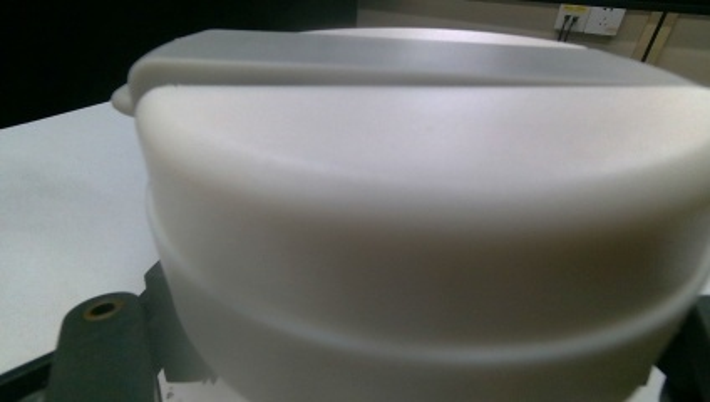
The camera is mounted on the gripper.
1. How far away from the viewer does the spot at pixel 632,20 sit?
106.7 cm.
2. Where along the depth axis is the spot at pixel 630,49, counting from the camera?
110.5 cm.
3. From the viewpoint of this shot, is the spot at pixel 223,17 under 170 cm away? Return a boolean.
True
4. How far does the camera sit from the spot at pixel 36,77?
67.0 cm.
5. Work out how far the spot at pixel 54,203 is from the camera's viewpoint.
25.5 cm.
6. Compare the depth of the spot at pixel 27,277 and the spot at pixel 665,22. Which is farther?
The spot at pixel 665,22.
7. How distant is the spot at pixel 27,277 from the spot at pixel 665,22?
146.9 cm.
